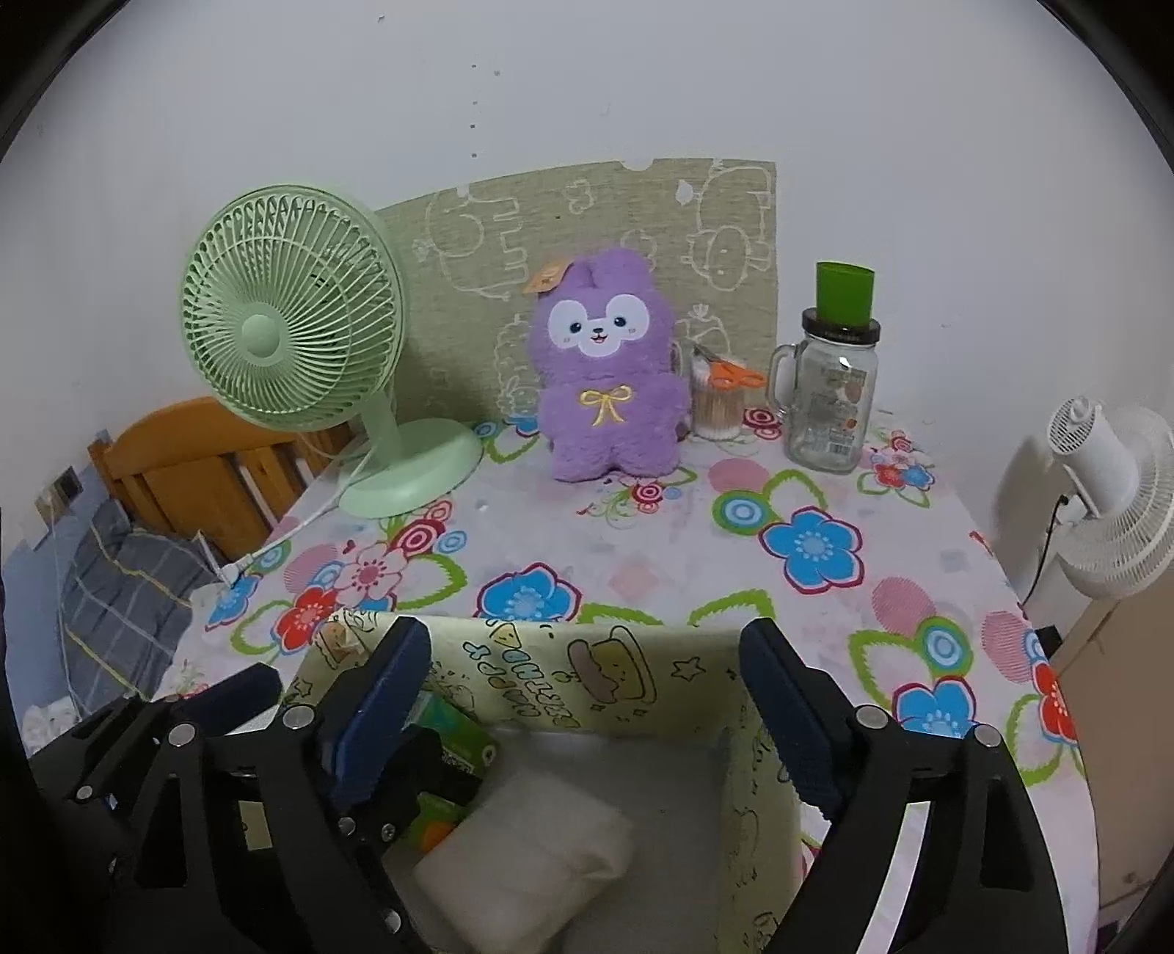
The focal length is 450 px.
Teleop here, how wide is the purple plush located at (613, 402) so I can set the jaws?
roughly 11.8 centimetres
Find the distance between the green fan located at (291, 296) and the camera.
roughly 24.5 centimetres
